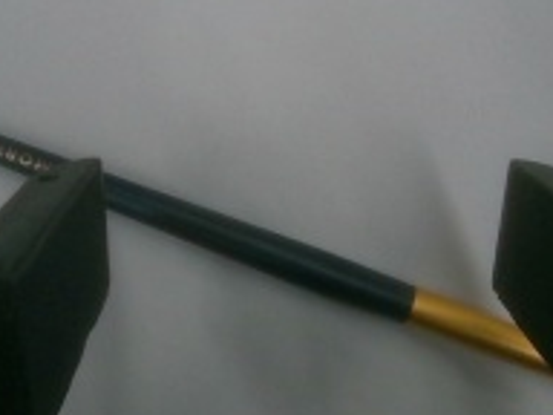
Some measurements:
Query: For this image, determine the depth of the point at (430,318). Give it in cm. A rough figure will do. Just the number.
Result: 13
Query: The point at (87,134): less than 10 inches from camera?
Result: yes
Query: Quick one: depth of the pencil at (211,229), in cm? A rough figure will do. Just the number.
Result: 13
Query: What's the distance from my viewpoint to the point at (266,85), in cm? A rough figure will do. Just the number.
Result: 13
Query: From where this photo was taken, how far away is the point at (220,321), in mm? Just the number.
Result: 131
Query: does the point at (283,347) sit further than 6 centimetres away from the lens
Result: yes
